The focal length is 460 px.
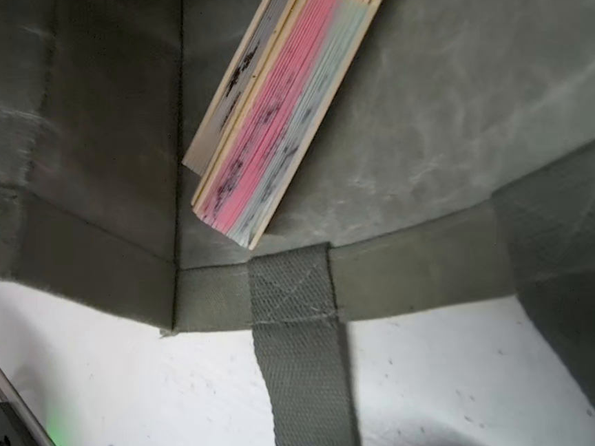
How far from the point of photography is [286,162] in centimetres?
21.1

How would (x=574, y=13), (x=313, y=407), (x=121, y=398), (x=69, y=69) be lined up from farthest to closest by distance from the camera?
1. (x=121, y=398)
2. (x=313, y=407)
3. (x=69, y=69)
4. (x=574, y=13)

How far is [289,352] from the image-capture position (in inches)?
8.10

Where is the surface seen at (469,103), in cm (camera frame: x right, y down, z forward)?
(5.8, -3.9, 17.8)

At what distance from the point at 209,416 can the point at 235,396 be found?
21 millimetres

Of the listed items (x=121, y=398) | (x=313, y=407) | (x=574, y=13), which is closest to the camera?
(x=574, y=13)

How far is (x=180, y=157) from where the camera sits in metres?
0.245

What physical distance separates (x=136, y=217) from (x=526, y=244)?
0.470 feet

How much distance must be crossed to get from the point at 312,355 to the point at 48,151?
0.428 feet

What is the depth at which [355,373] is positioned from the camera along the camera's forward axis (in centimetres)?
19.4

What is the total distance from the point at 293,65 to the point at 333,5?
28 millimetres

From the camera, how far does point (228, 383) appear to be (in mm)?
232

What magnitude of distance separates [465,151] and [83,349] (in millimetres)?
280

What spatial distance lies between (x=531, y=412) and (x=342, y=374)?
0.062 meters

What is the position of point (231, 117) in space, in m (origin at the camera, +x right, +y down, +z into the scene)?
(-0.034, -0.049, 0.227)

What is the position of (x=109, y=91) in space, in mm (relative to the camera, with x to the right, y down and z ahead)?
(-86, -56, 197)

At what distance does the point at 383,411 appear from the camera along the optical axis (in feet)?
0.613

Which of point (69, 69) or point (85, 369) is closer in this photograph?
point (69, 69)

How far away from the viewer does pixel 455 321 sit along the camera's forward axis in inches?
6.96

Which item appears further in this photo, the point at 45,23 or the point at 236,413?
the point at 236,413

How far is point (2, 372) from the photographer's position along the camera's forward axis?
15.97 inches

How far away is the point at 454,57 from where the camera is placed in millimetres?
184
